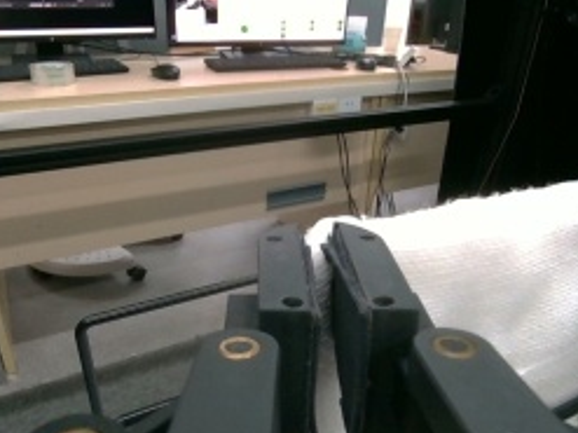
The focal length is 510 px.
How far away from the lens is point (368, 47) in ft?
6.764

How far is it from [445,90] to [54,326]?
1.453 metres

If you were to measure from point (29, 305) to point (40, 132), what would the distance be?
742mm

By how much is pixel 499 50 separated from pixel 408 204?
2.123 ft

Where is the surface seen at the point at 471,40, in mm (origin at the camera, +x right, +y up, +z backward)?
(487, 470, -1402)

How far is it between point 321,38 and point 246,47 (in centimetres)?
27.4

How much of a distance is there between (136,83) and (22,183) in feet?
1.222

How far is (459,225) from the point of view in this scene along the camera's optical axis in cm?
14.6

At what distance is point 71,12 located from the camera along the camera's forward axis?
4.575 feet

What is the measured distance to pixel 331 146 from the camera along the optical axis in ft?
5.234

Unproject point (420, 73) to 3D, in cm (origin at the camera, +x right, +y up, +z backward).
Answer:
(40.9, 44.8, -163.5)

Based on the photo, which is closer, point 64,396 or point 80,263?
point 64,396

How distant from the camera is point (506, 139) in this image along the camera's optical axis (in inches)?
56.96

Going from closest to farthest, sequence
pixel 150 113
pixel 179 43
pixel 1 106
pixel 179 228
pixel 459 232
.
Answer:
pixel 459 232
pixel 1 106
pixel 150 113
pixel 179 228
pixel 179 43

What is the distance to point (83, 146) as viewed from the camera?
2.871 feet

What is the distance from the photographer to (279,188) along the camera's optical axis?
5.109 feet

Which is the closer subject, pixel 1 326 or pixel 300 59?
pixel 1 326

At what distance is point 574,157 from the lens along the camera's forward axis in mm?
1518

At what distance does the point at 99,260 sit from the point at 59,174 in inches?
21.22

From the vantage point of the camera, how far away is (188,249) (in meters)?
1.982

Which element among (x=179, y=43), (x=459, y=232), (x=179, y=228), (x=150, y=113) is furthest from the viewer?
(x=179, y=43)

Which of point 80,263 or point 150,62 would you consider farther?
point 80,263

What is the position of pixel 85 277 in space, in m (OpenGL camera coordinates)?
(-0.722, -0.216, -1.750)
